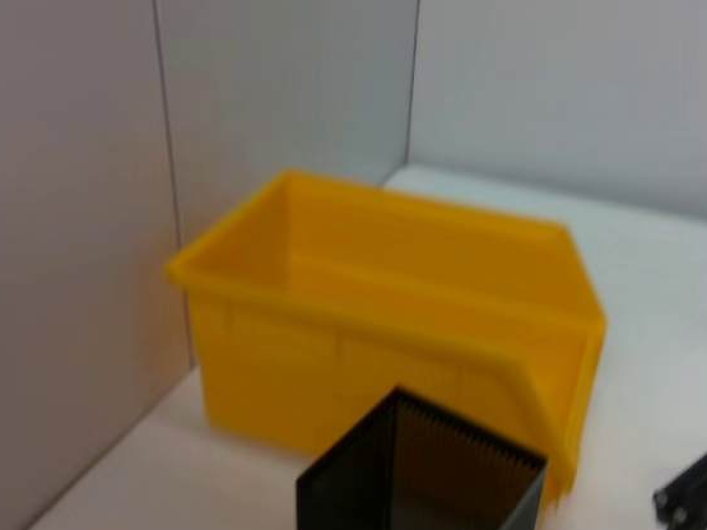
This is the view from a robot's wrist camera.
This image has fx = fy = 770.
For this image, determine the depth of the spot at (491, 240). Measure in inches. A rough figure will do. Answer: The camera is 18 in from the spot at (491, 240).
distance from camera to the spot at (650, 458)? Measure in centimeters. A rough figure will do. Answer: Estimated at 46 cm.
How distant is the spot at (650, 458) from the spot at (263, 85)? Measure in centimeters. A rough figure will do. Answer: Just about 33 cm.
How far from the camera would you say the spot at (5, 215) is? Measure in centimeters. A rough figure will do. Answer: Roughly 34 cm.
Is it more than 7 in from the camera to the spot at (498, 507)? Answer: yep
